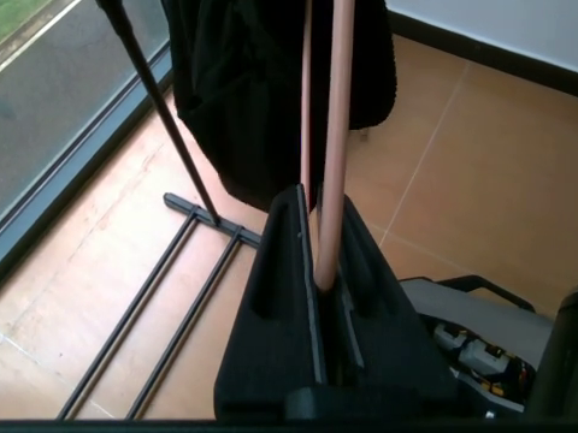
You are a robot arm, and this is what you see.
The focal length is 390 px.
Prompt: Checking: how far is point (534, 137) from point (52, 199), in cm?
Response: 166.2 centimeters

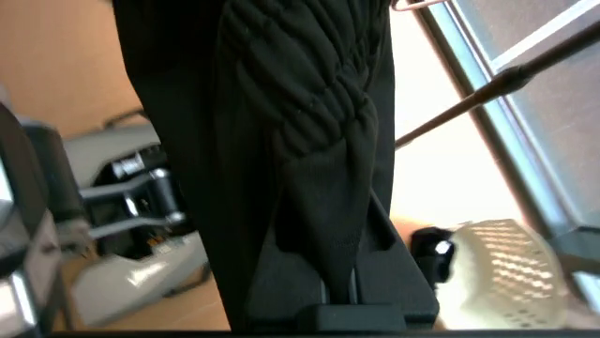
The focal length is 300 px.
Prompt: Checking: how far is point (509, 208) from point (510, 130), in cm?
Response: 32.1 centimeters

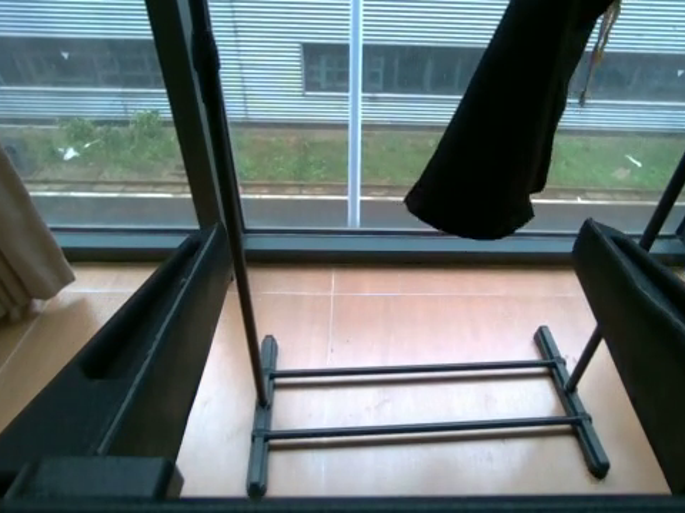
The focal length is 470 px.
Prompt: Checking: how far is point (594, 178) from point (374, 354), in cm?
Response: 88.3 centimeters

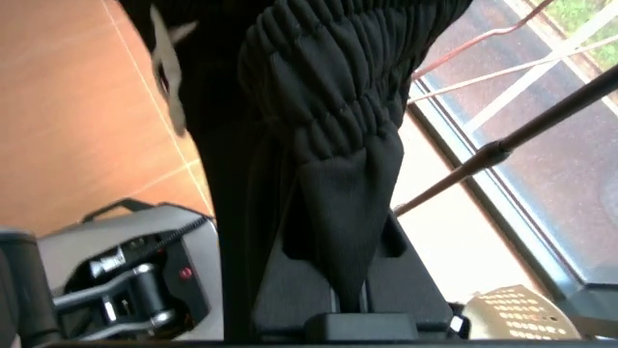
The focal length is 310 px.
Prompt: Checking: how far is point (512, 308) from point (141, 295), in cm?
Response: 118.0 centimeters

